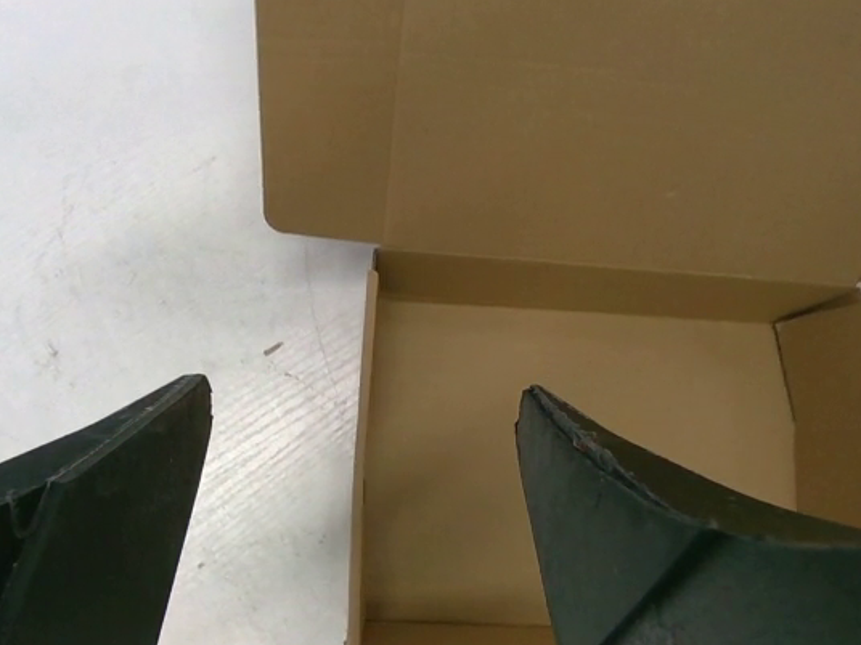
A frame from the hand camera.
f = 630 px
Prompt: I'm aiming for the lid @ (669, 100): left or right from here?
Response: right

Prompt: Figure out whether the box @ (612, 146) lies left or right of the hand.
Response: right

Prompt: If the gripper moves 40 centimetres in the direction it points, is it still short of the lid @ (669, 100), or not? Yes or no?
Response: no

